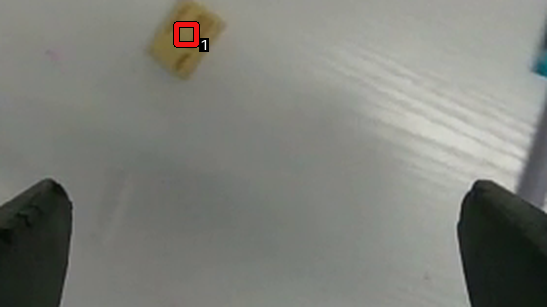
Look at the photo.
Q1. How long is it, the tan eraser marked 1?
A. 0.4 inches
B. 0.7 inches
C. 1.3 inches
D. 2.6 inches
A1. C. 1.3 inches

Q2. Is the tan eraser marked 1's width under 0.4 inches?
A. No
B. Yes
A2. A. No

